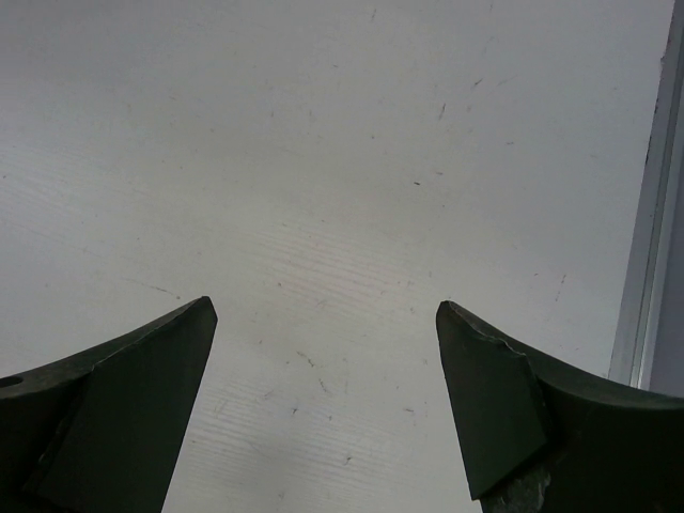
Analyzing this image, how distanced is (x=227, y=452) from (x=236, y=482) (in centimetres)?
2.1

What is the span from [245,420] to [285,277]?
104mm

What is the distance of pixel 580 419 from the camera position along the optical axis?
63 mm

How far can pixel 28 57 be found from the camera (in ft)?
1.03

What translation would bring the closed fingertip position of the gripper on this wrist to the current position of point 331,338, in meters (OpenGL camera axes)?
(-0.001, -0.039, -0.157)

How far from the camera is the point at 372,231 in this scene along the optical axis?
32.4cm

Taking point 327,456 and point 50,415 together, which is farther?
point 327,456

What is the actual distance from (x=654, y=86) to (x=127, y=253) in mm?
474

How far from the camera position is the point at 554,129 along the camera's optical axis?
359mm

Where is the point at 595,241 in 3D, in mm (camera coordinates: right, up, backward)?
(211, 18, -345)

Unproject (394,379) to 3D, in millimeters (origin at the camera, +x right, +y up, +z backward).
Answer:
(39, -86, -307)

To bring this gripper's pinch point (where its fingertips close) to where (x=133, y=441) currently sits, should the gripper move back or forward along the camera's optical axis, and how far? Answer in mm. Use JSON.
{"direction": "back", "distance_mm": 56}

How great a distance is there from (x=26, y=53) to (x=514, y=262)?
41.1 centimetres

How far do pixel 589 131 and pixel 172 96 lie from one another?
0.35 metres

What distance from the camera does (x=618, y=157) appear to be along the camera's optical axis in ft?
1.19

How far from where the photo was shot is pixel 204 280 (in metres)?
0.30

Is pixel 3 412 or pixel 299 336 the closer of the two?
pixel 3 412

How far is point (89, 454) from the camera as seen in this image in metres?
0.08

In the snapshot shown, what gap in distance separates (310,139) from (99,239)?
0.17 meters

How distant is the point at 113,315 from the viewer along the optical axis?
0.29m

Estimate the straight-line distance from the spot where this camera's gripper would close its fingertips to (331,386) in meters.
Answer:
0.17

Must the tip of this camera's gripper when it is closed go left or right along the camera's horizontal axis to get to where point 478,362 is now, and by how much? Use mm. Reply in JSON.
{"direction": "right", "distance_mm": 42}

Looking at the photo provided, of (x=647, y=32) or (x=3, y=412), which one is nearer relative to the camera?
(x=3, y=412)

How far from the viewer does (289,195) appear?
32.1cm

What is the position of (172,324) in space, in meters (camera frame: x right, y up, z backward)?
(-0.047, -0.017, -0.116)

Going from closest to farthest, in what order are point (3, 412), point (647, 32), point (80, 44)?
point (3, 412) → point (80, 44) → point (647, 32)

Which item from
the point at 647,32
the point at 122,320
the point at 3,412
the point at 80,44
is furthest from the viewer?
the point at 647,32
